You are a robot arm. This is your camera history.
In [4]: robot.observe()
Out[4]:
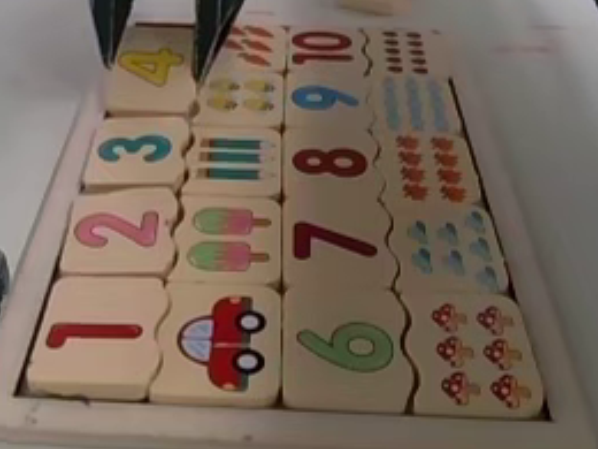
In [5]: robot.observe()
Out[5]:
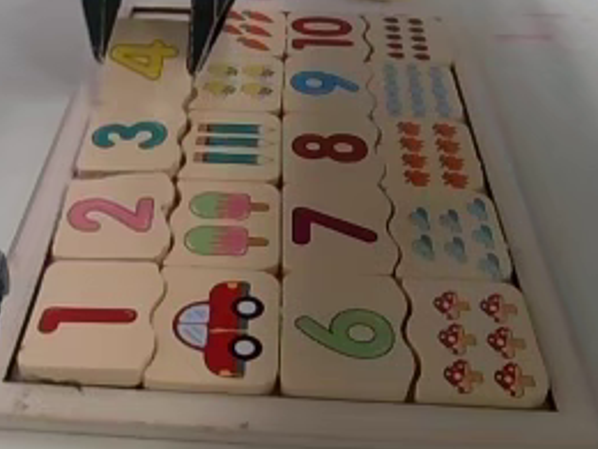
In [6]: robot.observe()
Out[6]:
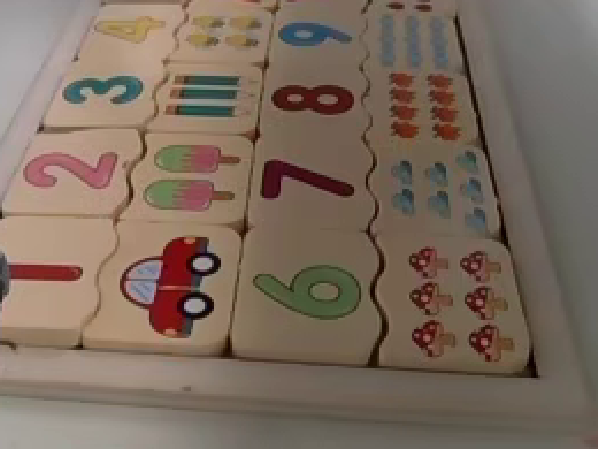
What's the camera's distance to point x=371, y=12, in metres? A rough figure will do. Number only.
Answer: 0.29
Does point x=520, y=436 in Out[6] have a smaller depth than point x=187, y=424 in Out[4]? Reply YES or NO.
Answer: YES
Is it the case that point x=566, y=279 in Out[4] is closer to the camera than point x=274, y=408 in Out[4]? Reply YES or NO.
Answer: NO
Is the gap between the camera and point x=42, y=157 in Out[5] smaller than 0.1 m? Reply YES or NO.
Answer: NO
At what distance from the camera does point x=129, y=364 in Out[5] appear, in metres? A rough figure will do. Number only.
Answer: 0.19
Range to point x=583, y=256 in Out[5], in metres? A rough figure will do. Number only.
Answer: 0.23
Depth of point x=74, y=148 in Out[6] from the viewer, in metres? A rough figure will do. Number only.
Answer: 0.22
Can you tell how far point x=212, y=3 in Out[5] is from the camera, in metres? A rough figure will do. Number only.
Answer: 0.28
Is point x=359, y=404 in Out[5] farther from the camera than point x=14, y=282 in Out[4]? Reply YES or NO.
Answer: NO
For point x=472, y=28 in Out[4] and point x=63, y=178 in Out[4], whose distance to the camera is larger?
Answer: point x=472, y=28 in Out[4]
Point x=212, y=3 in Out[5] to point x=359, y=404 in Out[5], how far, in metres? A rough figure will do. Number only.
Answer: 0.14
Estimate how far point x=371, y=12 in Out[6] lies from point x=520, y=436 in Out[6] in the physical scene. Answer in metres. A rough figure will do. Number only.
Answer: 0.16
